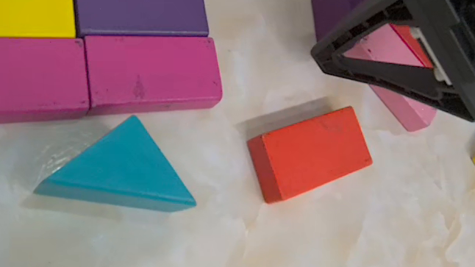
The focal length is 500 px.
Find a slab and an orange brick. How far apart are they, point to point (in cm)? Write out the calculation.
Slab: pixel (125, 3), depth ≈ 21.7 cm
Orange brick: pixel (301, 156), depth ≈ 23.3 cm
Difference across the image ≈ 10.3 cm
Depth difference = 23.3 - 21.7 = 1.6 cm
Straight-line distance = √(difference across the image² + depth difference²) = √(10.3² + 1.6²) = 10.4 cm
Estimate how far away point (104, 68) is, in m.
0.20
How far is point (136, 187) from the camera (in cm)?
17.9
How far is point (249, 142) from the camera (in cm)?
23.7
